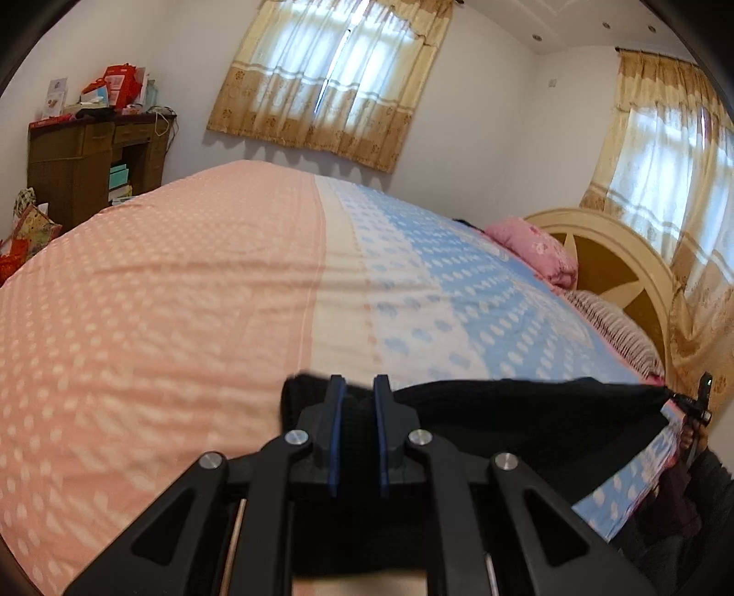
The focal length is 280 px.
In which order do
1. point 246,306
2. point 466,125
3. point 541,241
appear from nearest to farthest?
1. point 246,306
2. point 541,241
3. point 466,125

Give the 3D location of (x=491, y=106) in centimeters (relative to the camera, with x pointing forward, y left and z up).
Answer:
(180.0, -120.0, 186.0)

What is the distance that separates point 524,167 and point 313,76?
1823 millimetres

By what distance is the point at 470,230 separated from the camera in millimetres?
1475

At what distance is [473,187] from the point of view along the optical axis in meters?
2.251

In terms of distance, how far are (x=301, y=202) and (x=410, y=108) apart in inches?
71.36

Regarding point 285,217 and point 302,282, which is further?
point 285,217

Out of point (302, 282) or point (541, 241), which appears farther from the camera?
point (541, 241)

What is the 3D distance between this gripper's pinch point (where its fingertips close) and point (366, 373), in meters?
0.117

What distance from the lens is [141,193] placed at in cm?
147.5

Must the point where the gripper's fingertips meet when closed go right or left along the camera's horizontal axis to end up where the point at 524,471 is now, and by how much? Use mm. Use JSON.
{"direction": "right", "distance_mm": 46}

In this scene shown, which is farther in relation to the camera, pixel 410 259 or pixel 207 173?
pixel 207 173

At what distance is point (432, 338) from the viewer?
34.4 centimetres

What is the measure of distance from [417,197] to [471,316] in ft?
6.881

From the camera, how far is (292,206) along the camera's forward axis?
0.619 m

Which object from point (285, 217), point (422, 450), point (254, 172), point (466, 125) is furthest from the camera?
point (466, 125)

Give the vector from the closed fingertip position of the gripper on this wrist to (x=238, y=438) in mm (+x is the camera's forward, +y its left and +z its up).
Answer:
(11, 69, -38)

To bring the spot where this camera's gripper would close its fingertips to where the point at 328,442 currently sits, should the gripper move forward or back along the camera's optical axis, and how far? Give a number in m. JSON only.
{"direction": "back", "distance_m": 0.054}

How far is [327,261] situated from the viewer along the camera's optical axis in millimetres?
416

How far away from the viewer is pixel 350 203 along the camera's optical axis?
866 mm

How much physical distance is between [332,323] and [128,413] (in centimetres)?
21.1

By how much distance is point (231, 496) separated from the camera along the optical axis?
0.061 metres

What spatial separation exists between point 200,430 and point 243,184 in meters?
0.729

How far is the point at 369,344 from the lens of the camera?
28.5 cm

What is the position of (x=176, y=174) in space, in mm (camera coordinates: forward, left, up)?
(1753, 1485, 1137)

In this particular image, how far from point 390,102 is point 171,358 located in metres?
2.309

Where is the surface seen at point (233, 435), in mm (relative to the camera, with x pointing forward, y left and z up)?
(142, 72, -71)
